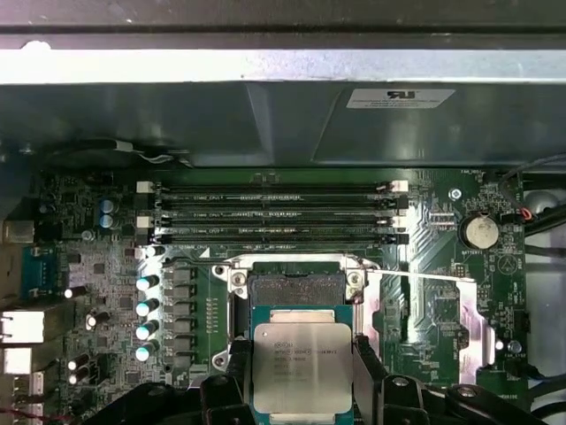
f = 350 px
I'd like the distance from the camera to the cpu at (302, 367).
14.9 cm.
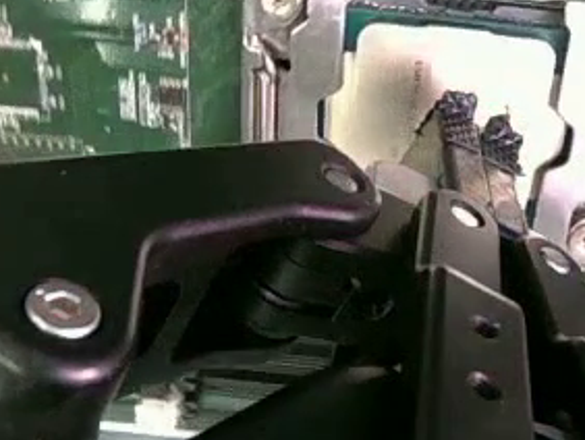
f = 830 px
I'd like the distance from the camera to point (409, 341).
9.0 cm.
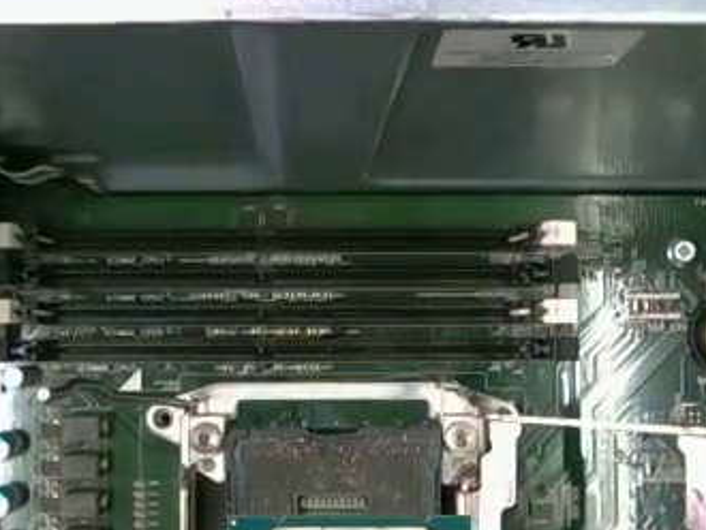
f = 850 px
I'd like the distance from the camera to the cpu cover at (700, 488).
19.5 cm.
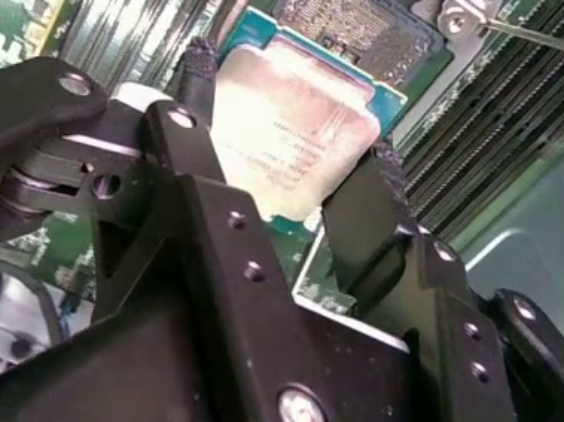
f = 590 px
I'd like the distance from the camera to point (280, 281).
8.0 cm.
